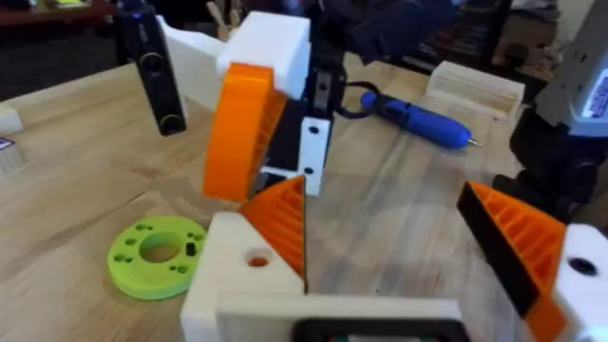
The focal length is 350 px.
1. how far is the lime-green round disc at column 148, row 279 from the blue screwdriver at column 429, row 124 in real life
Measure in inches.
18.8
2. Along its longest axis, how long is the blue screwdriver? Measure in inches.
8.8
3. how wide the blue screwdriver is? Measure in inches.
1.7
